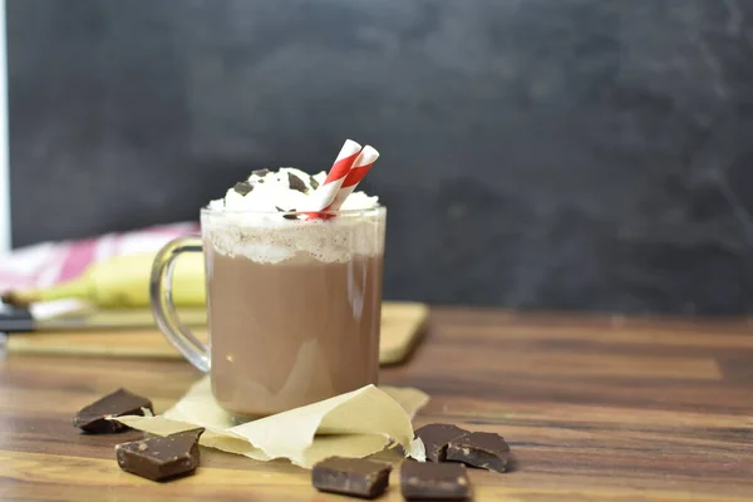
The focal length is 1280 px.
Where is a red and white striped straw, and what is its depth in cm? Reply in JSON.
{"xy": [336, 176], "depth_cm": 56.0}
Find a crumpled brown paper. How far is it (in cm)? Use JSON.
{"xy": [300, 424], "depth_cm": 54.2}
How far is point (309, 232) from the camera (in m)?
0.568
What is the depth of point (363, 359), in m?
0.595
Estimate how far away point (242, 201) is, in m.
0.580
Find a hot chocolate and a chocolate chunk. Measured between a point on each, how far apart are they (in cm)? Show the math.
Hot chocolate: pixel (290, 300), depth ≈ 57.5 cm
Chocolate chunk: pixel (161, 456), depth ≈ 51.9 cm
Gap in the image plane ≈ 7.8 cm
Depth gap = 57.5 - 51.9 = 5.6 cm
Total distance = √(gap in the image plane² + depth gap²) = √(7.8² + 5.6²) = 9.6 cm
